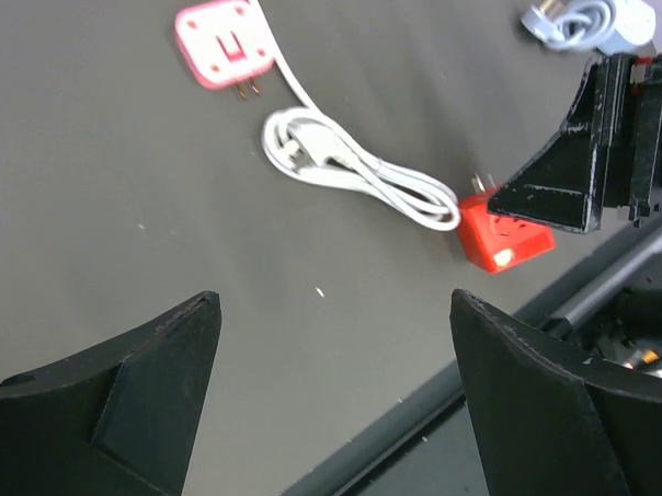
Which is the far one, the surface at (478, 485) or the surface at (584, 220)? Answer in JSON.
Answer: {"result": "surface at (478, 485)"}
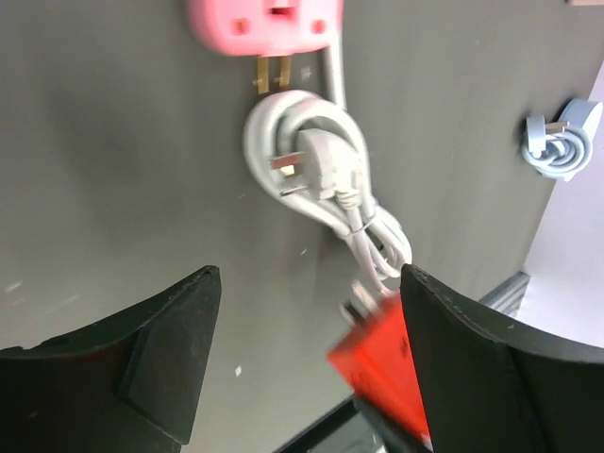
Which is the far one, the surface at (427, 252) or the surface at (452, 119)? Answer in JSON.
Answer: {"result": "surface at (427, 252)"}
